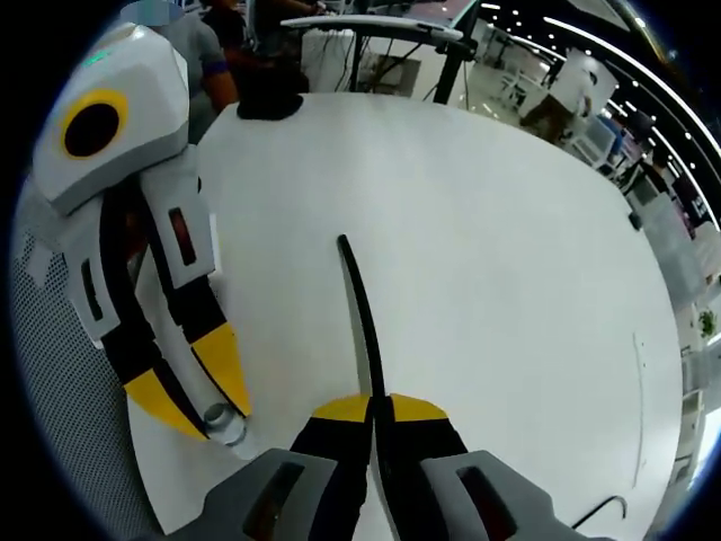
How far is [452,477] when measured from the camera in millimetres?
42

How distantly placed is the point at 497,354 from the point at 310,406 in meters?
0.127

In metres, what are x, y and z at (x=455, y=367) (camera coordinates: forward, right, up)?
(0.138, 0.053, -0.056)

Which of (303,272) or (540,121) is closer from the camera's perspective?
(303,272)

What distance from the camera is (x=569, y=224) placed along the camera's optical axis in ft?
0.780

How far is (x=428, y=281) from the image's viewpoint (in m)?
0.163

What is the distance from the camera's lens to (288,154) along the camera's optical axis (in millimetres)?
204

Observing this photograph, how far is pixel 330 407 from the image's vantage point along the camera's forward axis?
0.086 m

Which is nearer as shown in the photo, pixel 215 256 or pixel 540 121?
pixel 215 256

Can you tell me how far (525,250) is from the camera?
19.4 centimetres

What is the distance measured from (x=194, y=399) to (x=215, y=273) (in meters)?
0.087

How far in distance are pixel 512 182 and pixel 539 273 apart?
0.444 feet

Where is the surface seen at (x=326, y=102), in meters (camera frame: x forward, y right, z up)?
(0.273, -0.066, 0.261)

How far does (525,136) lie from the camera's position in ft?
1.170

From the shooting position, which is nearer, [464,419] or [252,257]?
[464,419]

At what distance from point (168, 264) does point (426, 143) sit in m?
0.279

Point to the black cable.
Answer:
(364, 316)

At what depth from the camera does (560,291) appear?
181mm
